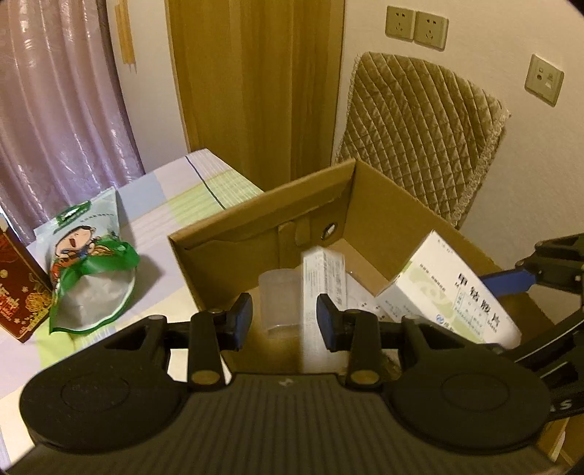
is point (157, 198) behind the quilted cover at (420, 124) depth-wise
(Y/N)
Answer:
N
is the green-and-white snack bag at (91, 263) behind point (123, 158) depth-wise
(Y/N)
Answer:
N
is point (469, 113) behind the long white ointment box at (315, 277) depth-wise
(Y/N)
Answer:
Y
